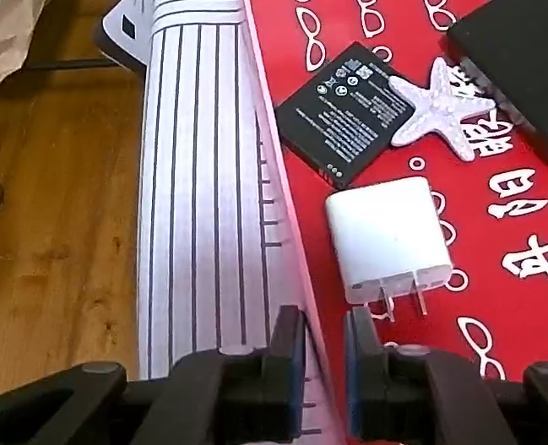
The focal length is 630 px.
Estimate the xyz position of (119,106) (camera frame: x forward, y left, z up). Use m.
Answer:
(1.173, 0.298, 0.219)

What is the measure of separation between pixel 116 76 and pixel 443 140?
1.04 m

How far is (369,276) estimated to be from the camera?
0.780ft

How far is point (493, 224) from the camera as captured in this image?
0.26 metres

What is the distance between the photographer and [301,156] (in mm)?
286

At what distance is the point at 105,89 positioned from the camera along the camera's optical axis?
1195 millimetres

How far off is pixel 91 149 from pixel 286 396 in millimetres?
1102

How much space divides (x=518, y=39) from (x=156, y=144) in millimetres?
184

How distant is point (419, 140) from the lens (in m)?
0.28

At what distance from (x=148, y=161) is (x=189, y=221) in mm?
42

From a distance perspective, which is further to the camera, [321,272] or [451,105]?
[451,105]

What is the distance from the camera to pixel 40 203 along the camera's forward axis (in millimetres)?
1094

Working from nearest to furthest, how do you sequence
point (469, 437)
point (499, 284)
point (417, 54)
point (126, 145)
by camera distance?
1. point (469, 437)
2. point (499, 284)
3. point (417, 54)
4. point (126, 145)

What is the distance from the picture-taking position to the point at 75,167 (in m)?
1.12

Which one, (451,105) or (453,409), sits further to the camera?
(451,105)

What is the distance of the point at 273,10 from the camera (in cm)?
31.4

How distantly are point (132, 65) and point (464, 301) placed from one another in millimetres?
321

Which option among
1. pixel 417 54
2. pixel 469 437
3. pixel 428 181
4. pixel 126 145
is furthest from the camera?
pixel 126 145

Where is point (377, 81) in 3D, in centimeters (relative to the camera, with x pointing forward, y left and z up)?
(29.1, -4.9, 6.7)

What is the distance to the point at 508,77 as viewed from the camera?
0.27 meters

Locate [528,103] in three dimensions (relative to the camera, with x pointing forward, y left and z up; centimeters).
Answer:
(26.0, -11.2, 5.2)

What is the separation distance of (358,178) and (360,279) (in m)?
0.06

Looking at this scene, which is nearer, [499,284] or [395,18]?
[499,284]
